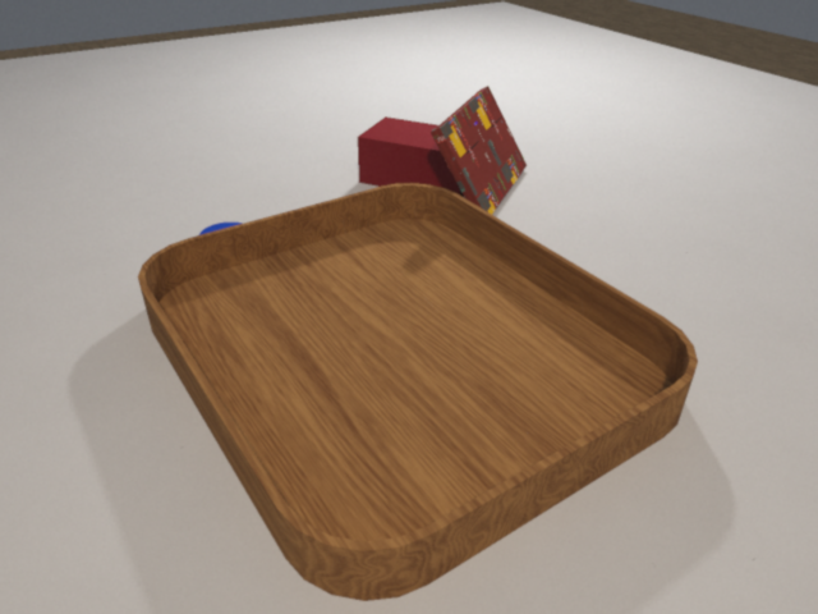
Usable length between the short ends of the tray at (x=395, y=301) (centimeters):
27
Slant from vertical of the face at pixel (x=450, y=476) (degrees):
90
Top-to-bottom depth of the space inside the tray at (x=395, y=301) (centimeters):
3
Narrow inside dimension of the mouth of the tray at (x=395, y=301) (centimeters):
23
